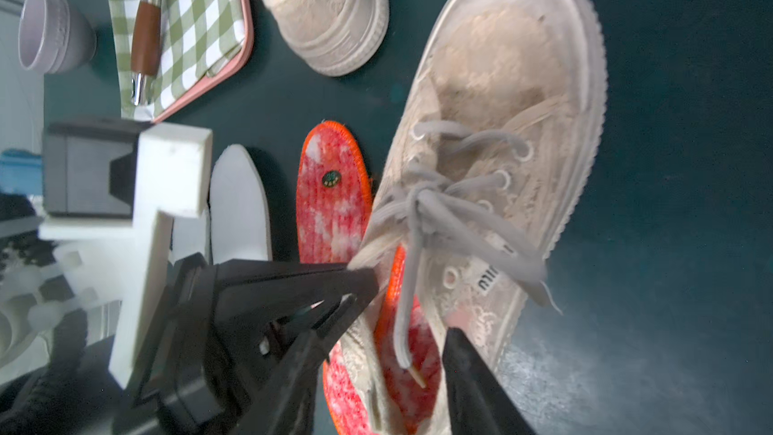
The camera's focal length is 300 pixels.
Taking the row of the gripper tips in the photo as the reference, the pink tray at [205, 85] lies above it.
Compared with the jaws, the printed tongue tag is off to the right.
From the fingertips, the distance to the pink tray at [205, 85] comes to 12.6 inches.
